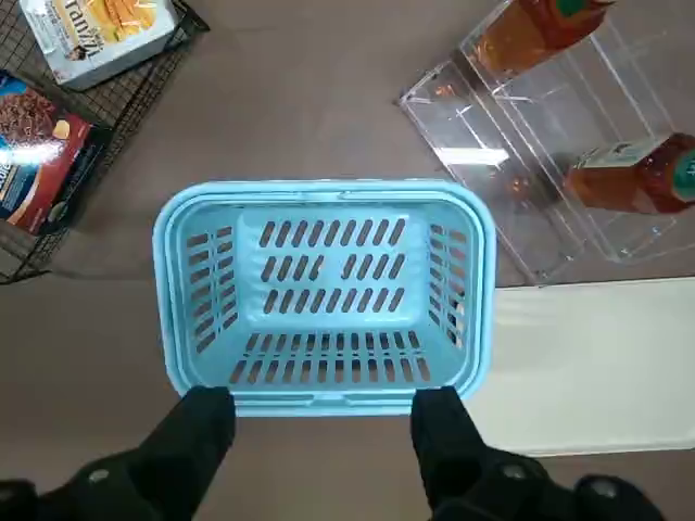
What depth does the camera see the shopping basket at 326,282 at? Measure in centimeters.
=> roughly 58.0cm
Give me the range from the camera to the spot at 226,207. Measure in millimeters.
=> roughly 506mm
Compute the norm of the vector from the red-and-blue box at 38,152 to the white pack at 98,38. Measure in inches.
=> roughly 5.9in
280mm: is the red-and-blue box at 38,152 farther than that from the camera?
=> yes
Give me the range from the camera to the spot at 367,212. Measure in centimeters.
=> roughly 56.1cm
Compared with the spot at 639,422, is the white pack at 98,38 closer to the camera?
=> yes
